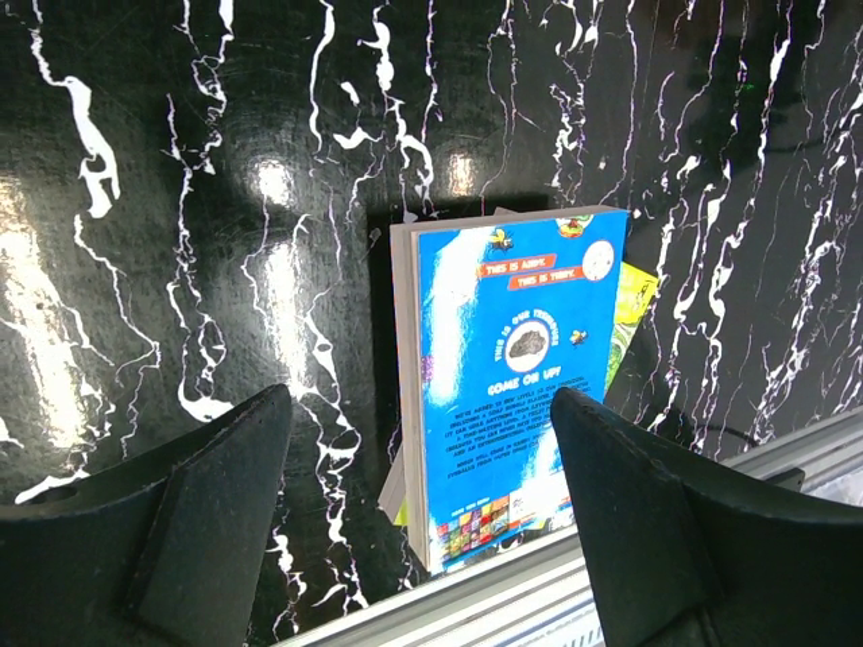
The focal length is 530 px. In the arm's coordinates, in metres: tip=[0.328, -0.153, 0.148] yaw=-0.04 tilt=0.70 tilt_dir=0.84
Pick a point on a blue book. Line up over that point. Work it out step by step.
Blue book: at (504, 297)
Where the gripper would land: (299, 282)
Gap right in the image: about 0.092 m
Gap up in the image: about -0.006 m
Image right, in the arm's axes = (cos(yaw), sin(yaw)) = (cos(-0.04), sin(-0.04)) = (0.999, -0.040)
Image up, in the arm's axes = (-sin(yaw), cos(yaw)) = (0.040, 0.999)
Move = gap right * image right + gap up * image up = 0.092 * (0.999, -0.040) + (-0.006) * (0.040, 0.999) = (0.092, -0.010) m
Target = tip + move = (0.328, -0.153) + (0.092, -0.010) = (0.420, -0.163) m
Distance to move = sqrt(0.092^2 + (-0.010)^2) = 0.093 m
Lined up before the move (within 0.02 m)? 0.093 >= 0.02, so no
